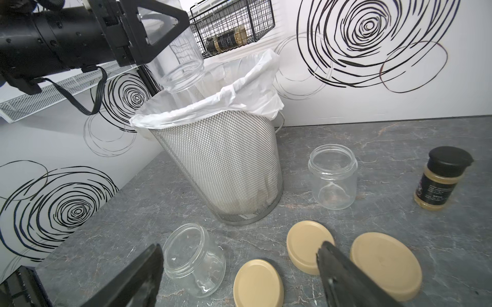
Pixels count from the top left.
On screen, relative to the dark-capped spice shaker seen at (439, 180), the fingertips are lower.
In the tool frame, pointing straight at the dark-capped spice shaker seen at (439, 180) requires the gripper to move down.
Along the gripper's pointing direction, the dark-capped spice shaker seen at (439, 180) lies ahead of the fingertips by 15.8 centimeters.
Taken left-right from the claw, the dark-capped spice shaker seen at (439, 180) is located 30.2 centimeters right.
